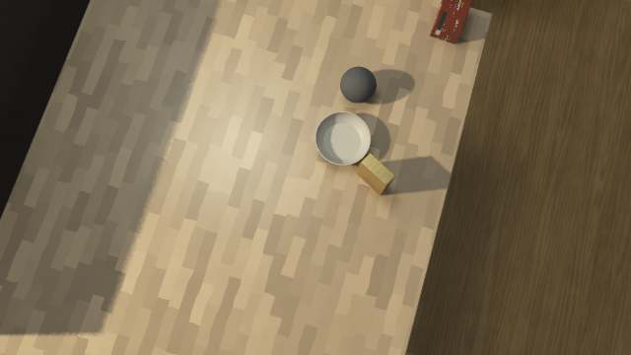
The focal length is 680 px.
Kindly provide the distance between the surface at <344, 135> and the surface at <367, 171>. ~93 mm.
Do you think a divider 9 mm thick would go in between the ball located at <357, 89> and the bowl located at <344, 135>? Yes.
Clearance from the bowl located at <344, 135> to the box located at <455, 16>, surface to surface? ~191 mm.
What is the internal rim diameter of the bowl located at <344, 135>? ~84 mm.
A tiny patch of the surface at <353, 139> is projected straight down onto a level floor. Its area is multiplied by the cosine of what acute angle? ~0 degrees.
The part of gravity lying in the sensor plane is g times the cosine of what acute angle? ~77 degrees.
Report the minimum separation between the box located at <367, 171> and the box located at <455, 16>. ~244 mm.
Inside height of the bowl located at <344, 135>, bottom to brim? ~17 mm.
